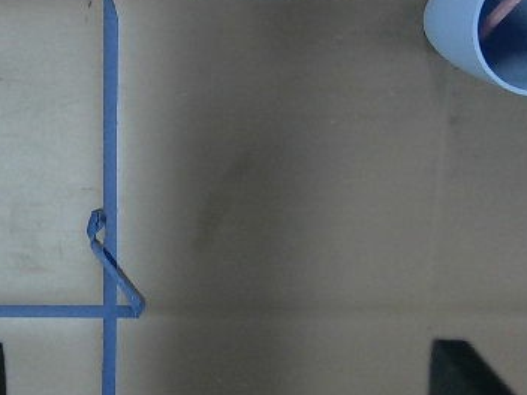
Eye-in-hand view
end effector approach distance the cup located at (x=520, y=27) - 30.2cm
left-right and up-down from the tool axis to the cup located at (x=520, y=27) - Right 21.9cm, up 7.3cm
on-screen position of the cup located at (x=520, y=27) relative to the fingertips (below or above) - Above
